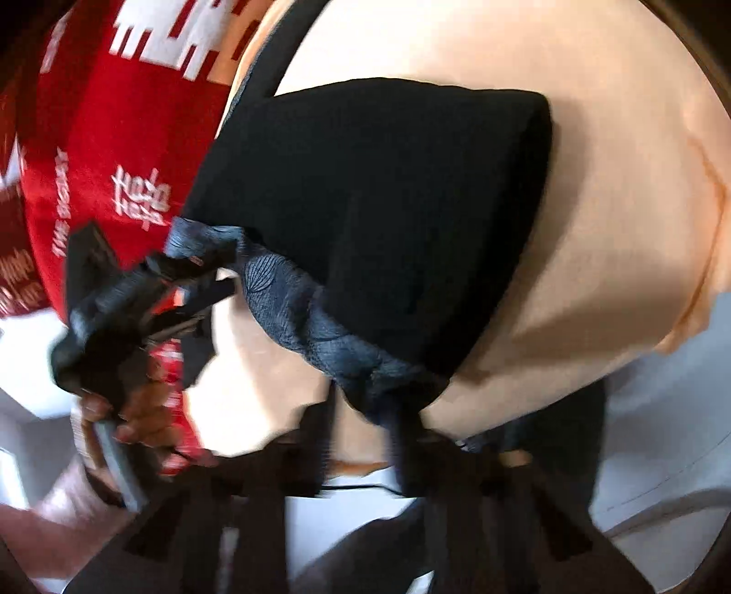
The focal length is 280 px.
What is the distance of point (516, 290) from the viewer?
0.107m

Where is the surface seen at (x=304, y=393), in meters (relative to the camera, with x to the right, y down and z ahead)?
(-0.047, 0.067, 0.221)

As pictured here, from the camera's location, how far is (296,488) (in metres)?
0.062

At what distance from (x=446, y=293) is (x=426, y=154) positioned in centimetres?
6.0

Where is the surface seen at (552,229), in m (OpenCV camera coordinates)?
(0.078, -0.033, 0.091)

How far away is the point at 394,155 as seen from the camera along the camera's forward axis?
0.369 ft

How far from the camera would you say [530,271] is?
0.101 meters

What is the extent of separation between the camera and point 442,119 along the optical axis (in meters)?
0.098

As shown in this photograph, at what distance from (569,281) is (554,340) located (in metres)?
0.025

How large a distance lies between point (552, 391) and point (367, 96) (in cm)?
16.9

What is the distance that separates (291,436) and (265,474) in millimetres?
18

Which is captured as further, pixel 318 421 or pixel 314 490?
pixel 318 421

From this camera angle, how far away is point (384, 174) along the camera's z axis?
0.116 meters

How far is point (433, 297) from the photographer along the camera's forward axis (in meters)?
0.111

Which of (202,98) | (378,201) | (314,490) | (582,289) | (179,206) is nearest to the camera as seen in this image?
(314,490)

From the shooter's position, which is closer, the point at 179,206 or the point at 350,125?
the point at 350,125

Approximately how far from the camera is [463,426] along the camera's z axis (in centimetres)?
13.2

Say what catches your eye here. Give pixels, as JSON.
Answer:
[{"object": "red cloth", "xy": [92, 151]}]
